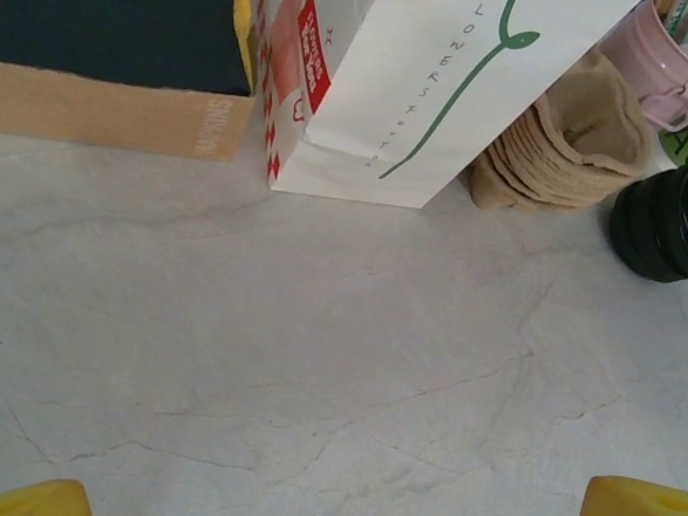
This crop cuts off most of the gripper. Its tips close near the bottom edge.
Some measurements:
### Horizontal and vertical move so the jaws point at the white paper bag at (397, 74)?
3.1 centimetres to the right, 5.8 centimetres up

### How far does the TCP still need to travel forward to reach the level of the white paper bag?
20.6 centimetres

